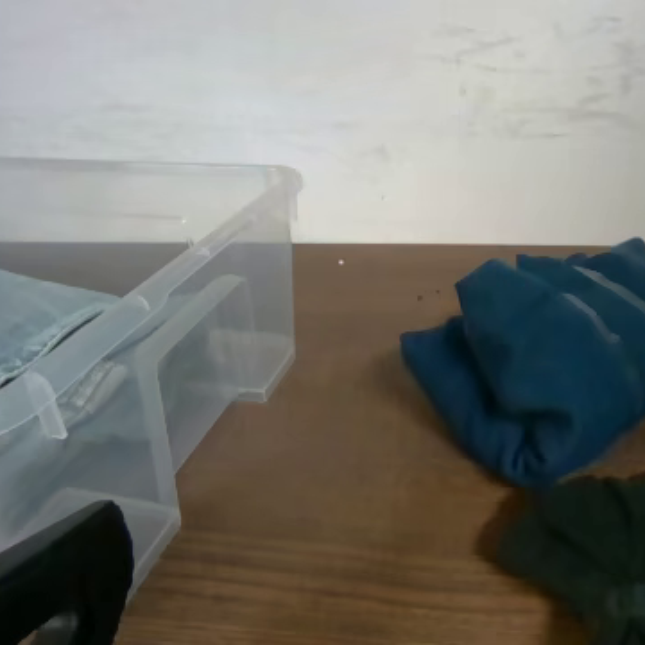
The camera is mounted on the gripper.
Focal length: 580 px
Q: In a left-right mirrored copy of this photo, which side shows the blue garment at (583,332), left or right?
A: left
Q: To move the blue garment at (583,332) farther from the middle of the picture, which way would it have to go, left or right?
A: right
